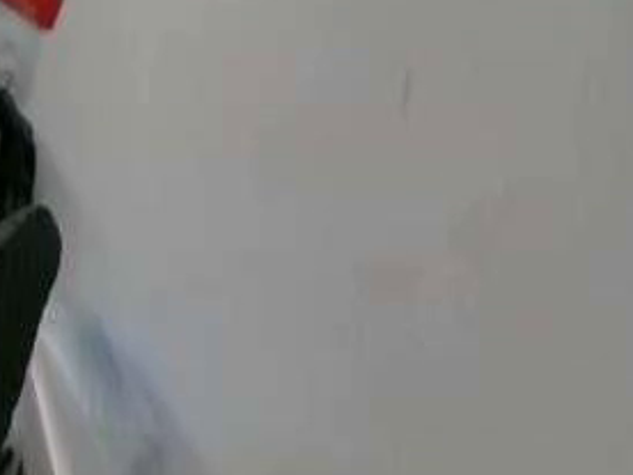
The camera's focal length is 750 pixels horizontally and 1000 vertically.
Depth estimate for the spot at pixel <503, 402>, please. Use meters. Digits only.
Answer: 0.476
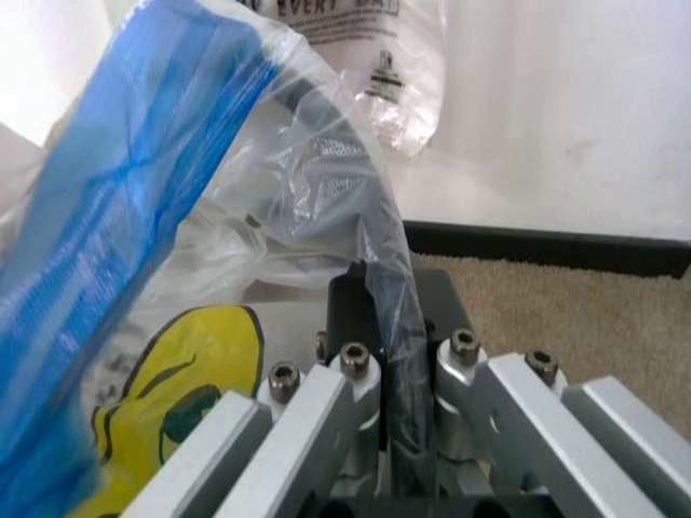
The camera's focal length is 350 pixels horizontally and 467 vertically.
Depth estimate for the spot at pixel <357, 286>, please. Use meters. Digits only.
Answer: 0.118
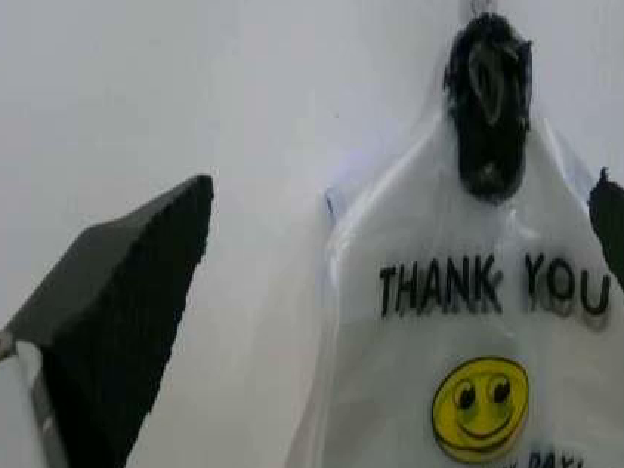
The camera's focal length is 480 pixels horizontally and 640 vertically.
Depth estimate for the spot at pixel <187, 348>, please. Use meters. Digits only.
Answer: 0.405
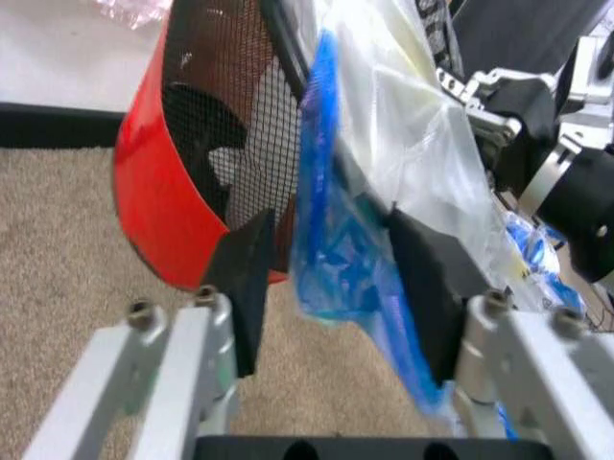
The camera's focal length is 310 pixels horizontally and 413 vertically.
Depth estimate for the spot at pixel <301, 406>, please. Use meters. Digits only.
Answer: 0.465
